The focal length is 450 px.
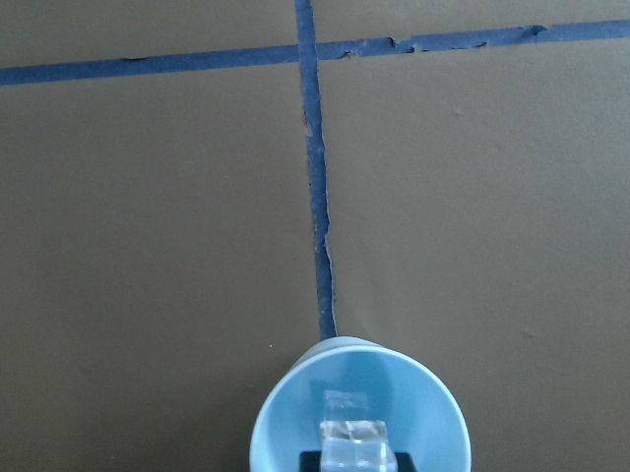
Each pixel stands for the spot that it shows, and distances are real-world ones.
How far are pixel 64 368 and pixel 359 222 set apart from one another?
0.177m

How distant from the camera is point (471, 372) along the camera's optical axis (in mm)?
243

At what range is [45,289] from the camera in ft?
0.805

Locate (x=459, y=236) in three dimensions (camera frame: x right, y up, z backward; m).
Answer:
(0.077, -0.001, -0.247)

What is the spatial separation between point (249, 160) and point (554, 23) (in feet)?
0.611

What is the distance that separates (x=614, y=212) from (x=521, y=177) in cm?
5.4

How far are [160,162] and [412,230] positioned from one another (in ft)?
0.467

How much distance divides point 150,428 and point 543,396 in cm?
21.0

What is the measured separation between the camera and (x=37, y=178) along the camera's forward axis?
0.248 metres

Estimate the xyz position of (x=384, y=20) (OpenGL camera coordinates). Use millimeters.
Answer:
(38, 119, -253)

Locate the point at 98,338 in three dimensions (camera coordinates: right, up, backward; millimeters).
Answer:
(-116, -56, -244)

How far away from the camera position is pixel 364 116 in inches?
9.84

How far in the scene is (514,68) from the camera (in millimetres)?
251

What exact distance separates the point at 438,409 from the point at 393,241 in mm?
96

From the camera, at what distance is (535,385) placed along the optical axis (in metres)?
0.242

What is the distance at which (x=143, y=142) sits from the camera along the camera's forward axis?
0.249 meters

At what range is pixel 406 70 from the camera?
251 mm

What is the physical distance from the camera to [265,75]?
251 mm
